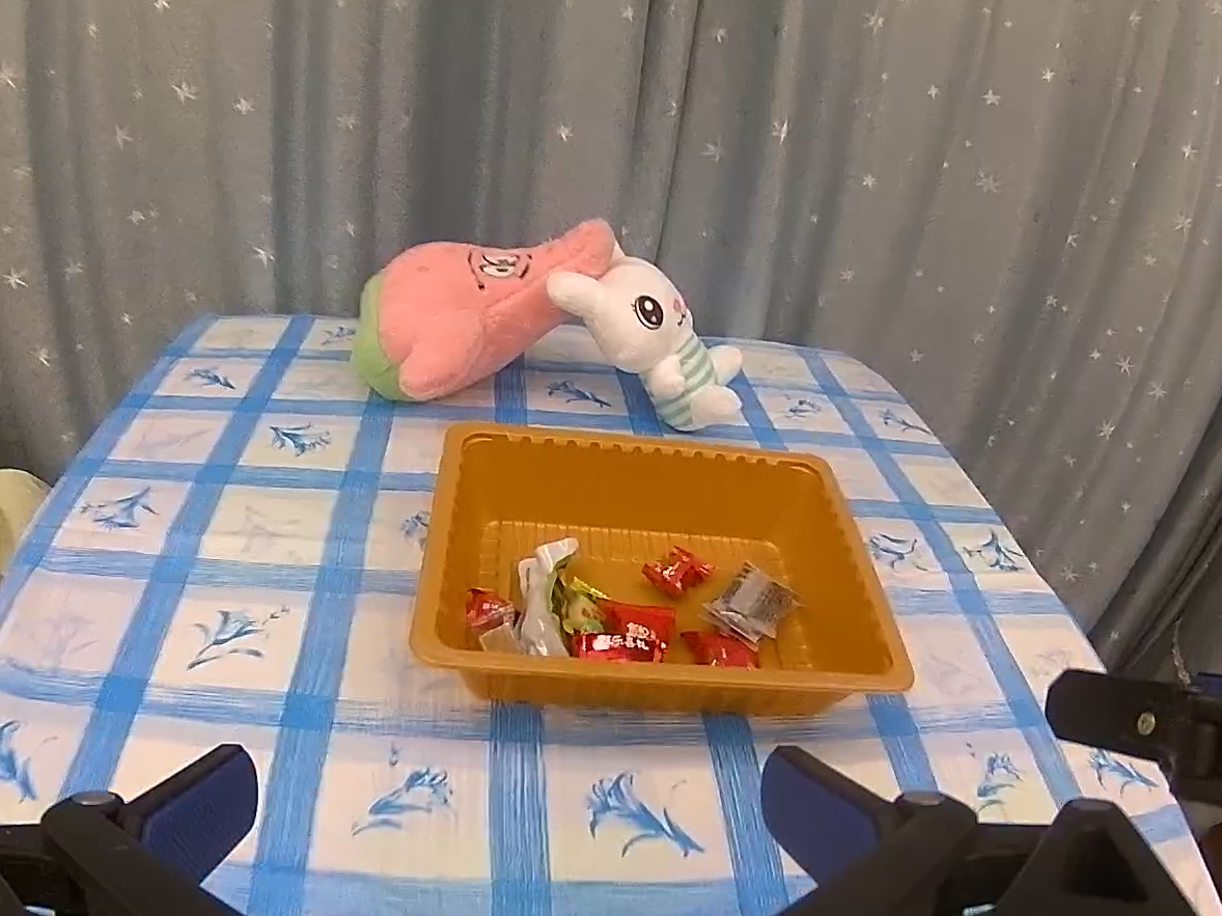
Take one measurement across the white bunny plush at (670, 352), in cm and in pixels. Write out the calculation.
Real size ≈ 16.1 cm
Endpoints: (600, 277), (731, 418)
Apparent size = √((731 - 600)² + (418 - 277)²) = 192 px
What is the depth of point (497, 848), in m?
0.364
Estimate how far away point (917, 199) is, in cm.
78.3
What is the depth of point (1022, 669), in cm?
47.1
